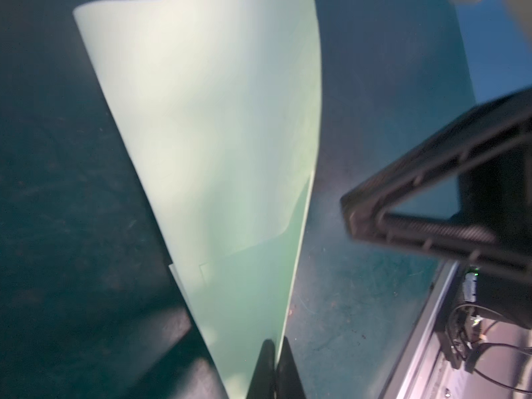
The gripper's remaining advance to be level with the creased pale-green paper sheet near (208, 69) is 6.3 centimeters.
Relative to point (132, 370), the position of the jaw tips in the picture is higher.
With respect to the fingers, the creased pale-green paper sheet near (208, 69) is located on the left.
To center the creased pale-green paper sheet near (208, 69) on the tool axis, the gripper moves 3.0 centimeters to the left and 9.6 centimeters up.
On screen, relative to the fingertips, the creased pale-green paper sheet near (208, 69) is higher.
